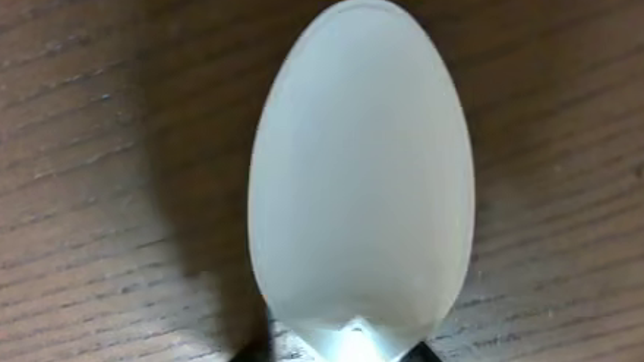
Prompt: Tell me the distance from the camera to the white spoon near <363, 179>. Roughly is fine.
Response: Around 7 cm.

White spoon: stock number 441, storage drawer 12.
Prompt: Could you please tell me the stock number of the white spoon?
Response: 441

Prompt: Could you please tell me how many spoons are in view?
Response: One spoon

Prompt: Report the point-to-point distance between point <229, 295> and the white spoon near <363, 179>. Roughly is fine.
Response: Around 4 cm.

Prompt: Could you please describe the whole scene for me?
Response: A white spoon is seen close up, with its smooth oval bowl filling the middle of the view. Behind it is a brown wood-grain surface with a soft shadow to the left. There is a bright spot at the bottom edge, with small dark shapes on either side of it.

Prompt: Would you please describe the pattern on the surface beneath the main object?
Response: The brown surface has a wood grain pattern with thin, dark streaks.

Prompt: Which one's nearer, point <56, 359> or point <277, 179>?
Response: Point <277, 179>.

